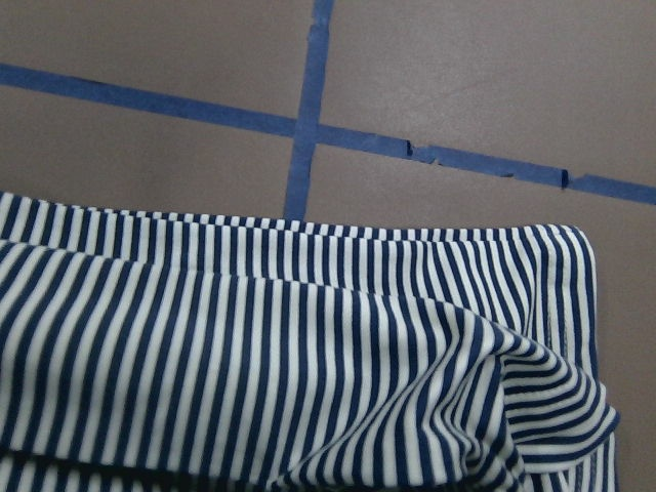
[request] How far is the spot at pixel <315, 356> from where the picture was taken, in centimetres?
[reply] 16.9 cm.
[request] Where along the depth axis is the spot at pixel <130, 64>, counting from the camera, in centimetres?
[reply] 20.8 cm.
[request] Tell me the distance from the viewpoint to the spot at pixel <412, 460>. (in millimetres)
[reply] 158 mm.
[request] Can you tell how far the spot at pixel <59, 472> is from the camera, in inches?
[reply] 6.2 in.
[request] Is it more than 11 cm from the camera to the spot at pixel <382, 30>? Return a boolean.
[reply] True
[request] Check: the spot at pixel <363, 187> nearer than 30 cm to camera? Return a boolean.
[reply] True
